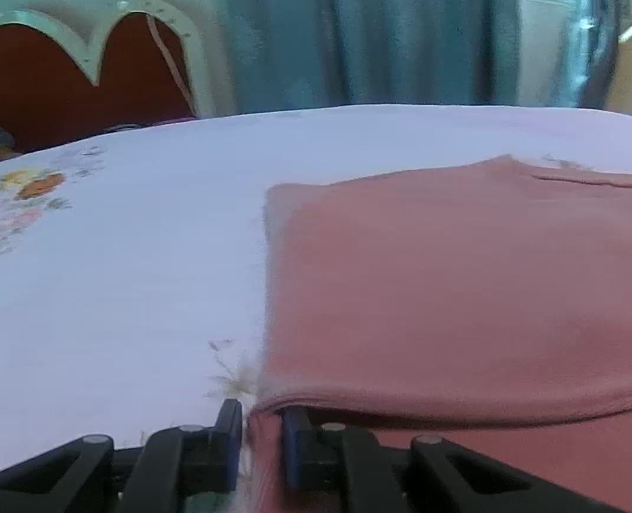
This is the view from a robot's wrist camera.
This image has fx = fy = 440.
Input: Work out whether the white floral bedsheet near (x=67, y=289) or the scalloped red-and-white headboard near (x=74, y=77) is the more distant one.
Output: The scalloped red-and-white headboard.
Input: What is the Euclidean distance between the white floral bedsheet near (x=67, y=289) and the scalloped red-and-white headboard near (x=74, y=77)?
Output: 54.8 inches.
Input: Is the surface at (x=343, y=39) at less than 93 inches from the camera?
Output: Yes.
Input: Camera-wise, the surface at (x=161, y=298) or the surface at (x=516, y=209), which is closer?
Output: The surface at (x=161, y=298).
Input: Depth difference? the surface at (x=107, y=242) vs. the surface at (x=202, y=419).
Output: 5.0 inches.
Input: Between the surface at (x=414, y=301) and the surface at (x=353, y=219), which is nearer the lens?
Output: The surface at (x=414, y=301).
